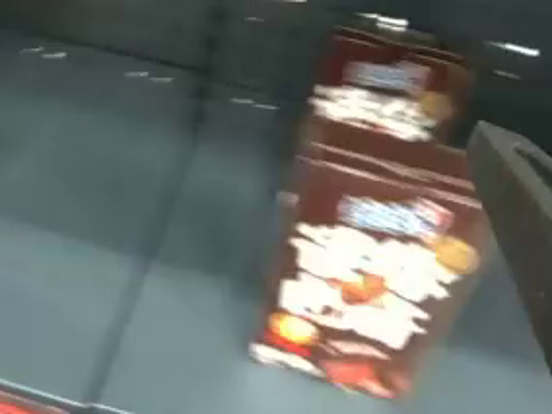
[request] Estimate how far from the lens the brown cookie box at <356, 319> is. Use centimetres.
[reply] 33.7 centimetres
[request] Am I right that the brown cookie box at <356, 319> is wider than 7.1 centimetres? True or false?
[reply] true
